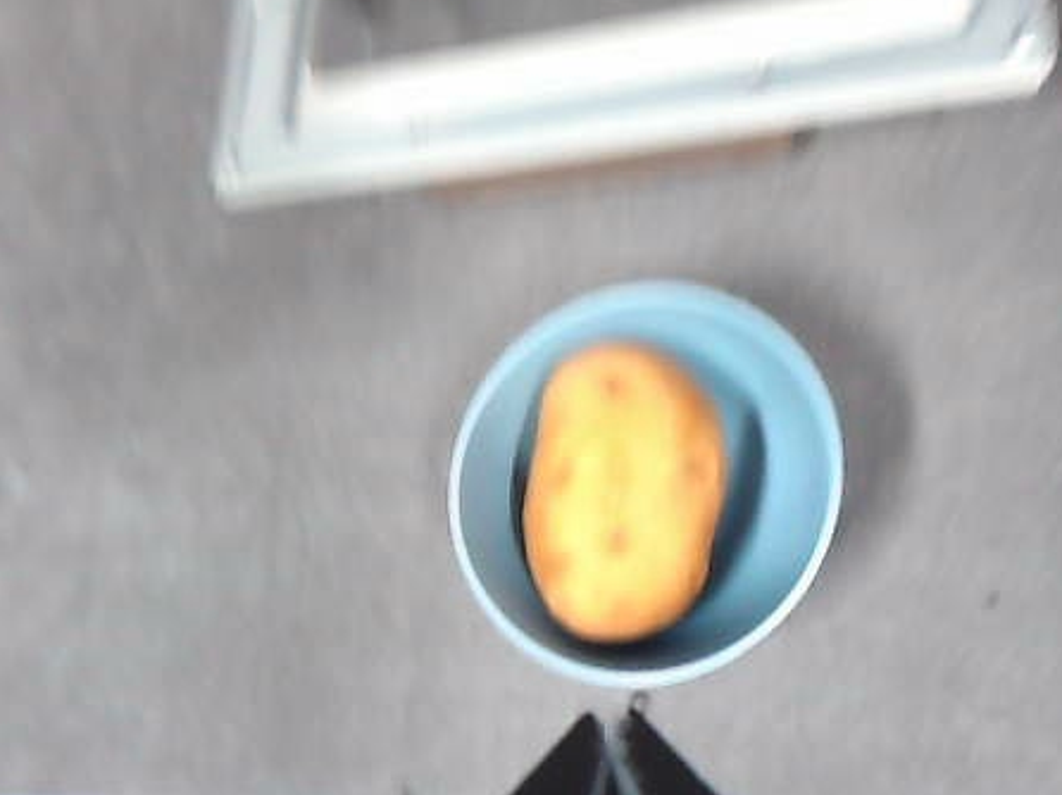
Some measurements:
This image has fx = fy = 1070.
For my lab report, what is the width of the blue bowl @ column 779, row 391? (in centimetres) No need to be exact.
roughly 12 cm
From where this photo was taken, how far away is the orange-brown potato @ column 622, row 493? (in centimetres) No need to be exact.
Its depth is about 31 cm.
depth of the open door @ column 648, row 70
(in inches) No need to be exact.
Maybe 15 in.
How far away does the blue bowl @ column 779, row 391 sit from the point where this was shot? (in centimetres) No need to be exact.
The blue bowl @ column 779, row 391 sits about 33 cm away.
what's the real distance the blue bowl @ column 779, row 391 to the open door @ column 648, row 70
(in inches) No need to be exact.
5 in or so.
